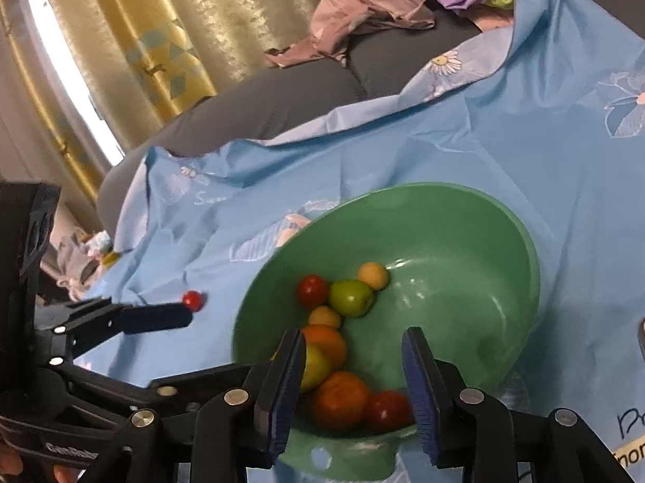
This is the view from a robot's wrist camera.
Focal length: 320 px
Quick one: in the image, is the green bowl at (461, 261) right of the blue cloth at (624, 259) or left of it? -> Left.
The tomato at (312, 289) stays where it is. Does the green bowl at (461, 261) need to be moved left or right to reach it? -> Left.
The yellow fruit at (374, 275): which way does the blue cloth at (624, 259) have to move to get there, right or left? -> Left.
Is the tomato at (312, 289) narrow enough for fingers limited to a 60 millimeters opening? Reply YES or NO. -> YES.
